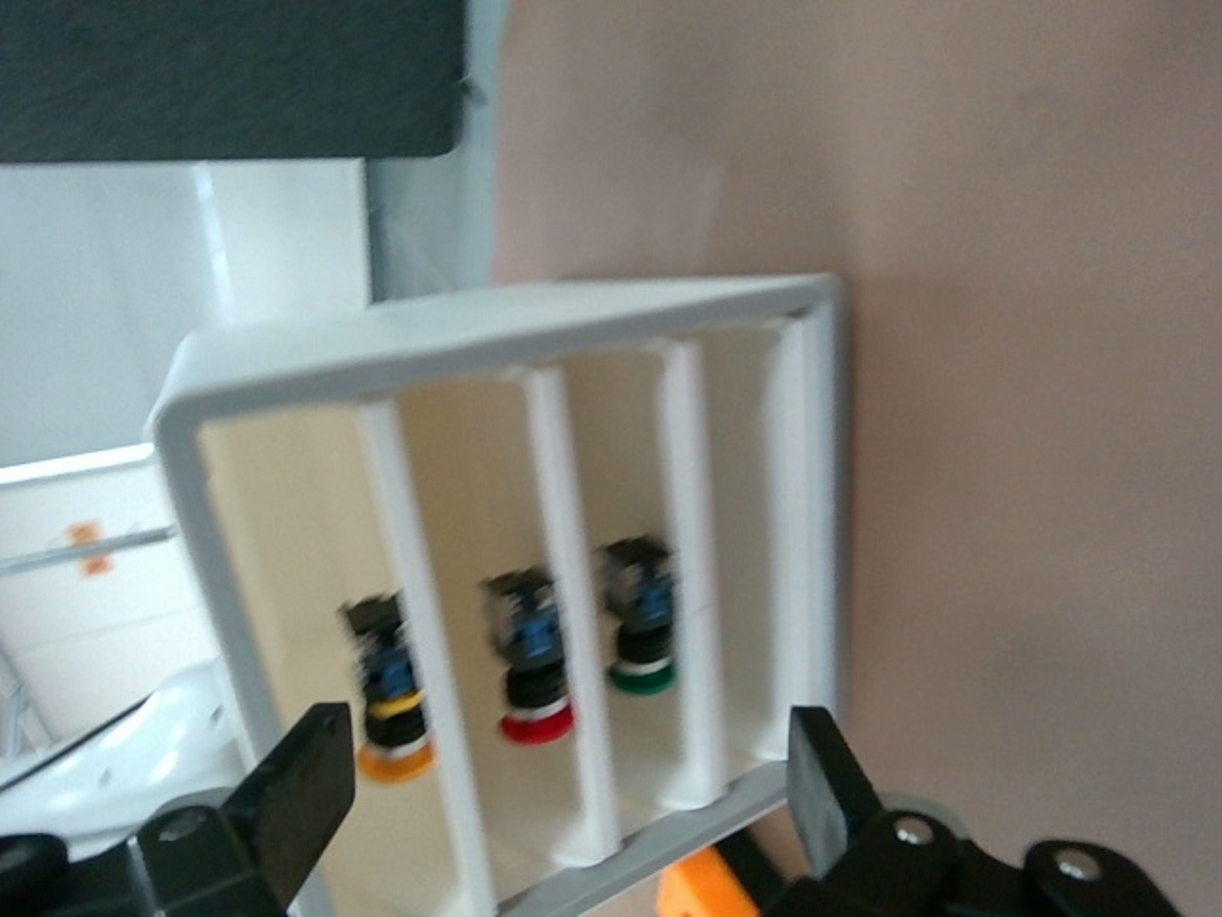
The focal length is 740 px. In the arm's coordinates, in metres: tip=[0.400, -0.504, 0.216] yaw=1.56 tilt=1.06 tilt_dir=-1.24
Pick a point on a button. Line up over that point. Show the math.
Button: pixel (396, 734)
Where the gripper would land: (1110, 508)
Error right in the picture ≈ -0.162 m
Error up in the picture ≈ -0.116 m
Picture right, in the arm's axes = (cos(yaw), sin(yaw)) = (cos(1.56), sin(1.56)) = (0.011, 1.000)
Picture up, in the arm's axes = (-sin(yaw), cos(yaw)) = (-1.000, 0.011)
Move = error right × picture right + error up × picture up = -0.162 × (0.011, 1.000) + (-0.116) × (-1.000, 0.011) = (0.114, -0.163) m
New position = tip + move = (0.400, -0.504) + (0.114, -0.163) = (0.514, -0.667) m
Distance to move = √(0.114² + (-0.163)²) = 0.199 m
Lined up to begin with (within 0.02 m)? 0.199 ≥ 0.02, so no
